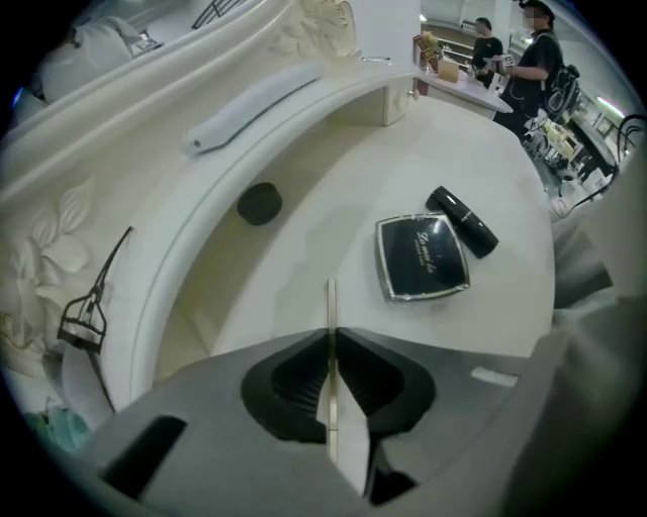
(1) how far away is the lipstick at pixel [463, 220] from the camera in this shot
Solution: Approx. 101 mm.
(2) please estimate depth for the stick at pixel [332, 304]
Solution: Approx. 116 mm.
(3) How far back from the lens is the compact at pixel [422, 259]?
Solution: Approx. 97 mm.
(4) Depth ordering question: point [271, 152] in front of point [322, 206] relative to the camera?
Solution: Yes.
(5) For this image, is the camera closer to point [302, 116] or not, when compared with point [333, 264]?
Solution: Yes.
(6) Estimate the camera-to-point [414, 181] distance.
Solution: Approx. 148 mm.
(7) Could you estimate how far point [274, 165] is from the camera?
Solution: Approx. 198 mm.
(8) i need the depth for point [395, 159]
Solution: Approx. 166 mm.
